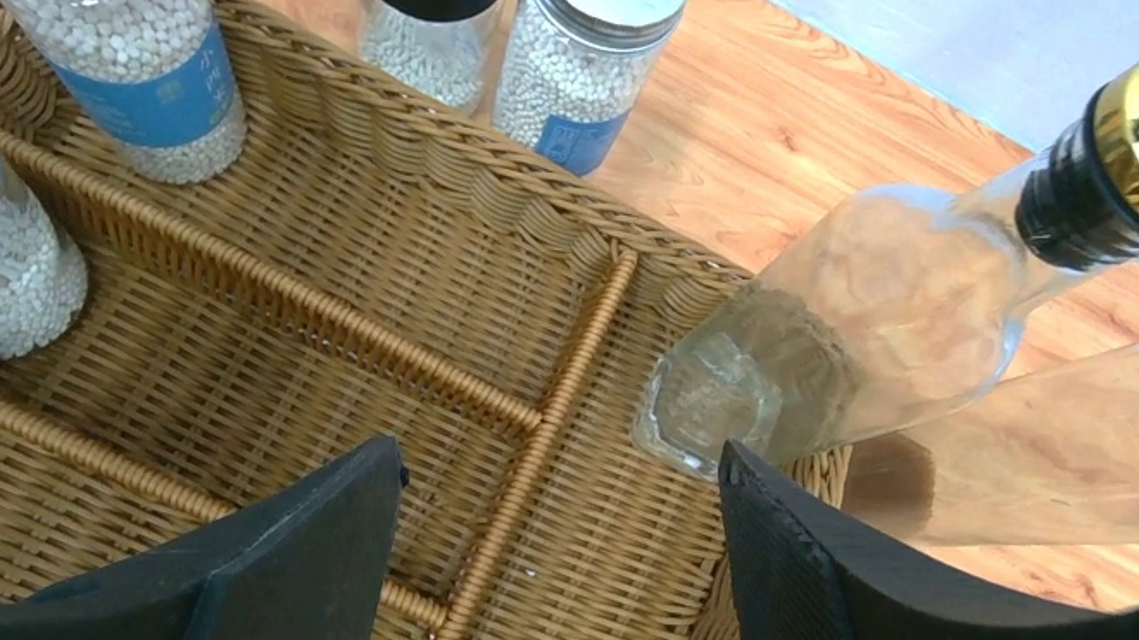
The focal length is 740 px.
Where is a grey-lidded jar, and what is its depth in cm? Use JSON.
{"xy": [601, 4], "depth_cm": 25.1}
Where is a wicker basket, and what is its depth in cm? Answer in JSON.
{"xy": [397, 287], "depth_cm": 35.4}
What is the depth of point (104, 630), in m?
0.060
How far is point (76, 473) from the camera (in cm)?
29.9
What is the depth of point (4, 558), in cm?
28.6
